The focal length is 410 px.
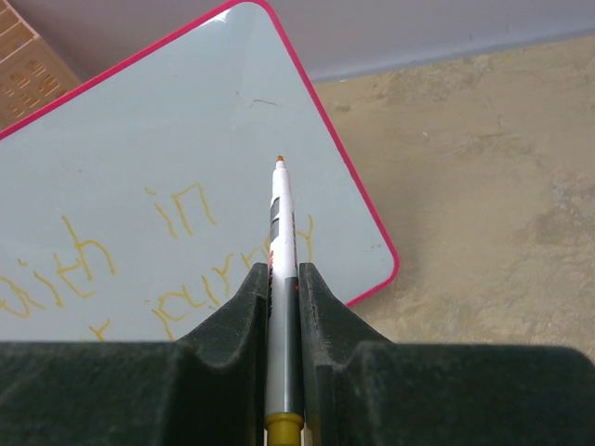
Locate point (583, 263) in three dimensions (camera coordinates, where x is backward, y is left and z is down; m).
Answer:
(-0.388, -0.273, 0.039)

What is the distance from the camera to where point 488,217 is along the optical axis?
444 mm

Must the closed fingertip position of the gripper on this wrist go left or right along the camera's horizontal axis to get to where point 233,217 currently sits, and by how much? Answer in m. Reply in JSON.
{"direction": "left", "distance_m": 0.054}

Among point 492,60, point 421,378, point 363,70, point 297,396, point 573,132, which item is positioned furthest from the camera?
point 363,70

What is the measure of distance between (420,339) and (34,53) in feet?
1.60

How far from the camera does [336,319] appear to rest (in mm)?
92

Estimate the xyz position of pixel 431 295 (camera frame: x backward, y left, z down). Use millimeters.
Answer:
(-416, -137, 75)

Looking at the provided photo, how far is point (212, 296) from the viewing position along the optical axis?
0.39m

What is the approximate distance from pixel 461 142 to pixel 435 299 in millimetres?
214

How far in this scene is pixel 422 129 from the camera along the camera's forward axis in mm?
542

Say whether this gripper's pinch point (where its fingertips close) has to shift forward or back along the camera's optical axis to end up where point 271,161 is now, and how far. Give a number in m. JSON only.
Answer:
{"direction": "forward", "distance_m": 0.220}

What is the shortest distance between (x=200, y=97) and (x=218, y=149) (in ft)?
0.15

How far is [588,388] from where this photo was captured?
32 mm

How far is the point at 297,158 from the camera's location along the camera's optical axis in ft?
1.22

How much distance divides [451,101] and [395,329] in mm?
328

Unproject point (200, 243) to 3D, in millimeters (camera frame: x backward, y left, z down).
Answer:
(-376, 91, 20)

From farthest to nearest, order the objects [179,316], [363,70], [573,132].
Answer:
[363,70] > [573,132] > [179,316]

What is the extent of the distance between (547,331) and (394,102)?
35.9 cm

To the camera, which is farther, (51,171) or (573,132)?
(573,132)

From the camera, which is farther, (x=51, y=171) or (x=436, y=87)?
(x=436, y=87)

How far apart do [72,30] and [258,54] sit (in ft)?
1.67

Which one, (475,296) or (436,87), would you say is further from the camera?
(436,87)

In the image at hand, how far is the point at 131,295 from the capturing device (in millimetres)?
376

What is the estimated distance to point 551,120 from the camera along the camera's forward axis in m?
0.49

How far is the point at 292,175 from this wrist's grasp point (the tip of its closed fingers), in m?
0.23

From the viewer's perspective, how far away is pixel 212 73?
0.35 m

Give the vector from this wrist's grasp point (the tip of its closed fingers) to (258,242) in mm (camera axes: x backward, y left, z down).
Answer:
(-234, 32, 0)
